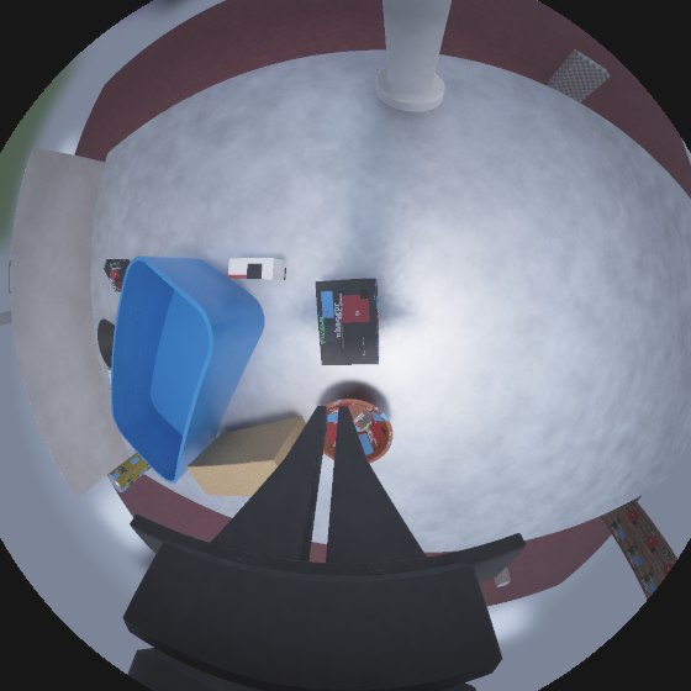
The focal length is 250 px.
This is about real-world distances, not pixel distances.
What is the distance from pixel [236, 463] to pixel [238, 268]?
0.222 meters
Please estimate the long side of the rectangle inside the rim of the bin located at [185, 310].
0.311 meters
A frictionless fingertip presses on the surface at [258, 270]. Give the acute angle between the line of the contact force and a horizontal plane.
90 deg
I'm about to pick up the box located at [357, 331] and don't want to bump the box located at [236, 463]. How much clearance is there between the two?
0.096 meters
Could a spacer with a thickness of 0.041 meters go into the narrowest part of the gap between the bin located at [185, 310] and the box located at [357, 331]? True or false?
True
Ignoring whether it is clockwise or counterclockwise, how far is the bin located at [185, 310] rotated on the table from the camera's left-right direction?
57 deg
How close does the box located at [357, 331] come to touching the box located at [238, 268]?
0.048 meters
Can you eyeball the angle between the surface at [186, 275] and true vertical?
0 deg
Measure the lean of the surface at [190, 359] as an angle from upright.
90 deg
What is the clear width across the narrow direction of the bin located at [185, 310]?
0.161 meters
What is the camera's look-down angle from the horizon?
73 deg
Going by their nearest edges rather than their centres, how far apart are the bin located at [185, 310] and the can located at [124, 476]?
0.175 meters
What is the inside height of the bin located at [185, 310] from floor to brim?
0.098 meters
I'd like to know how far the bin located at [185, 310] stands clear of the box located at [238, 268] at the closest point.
0.013 meters
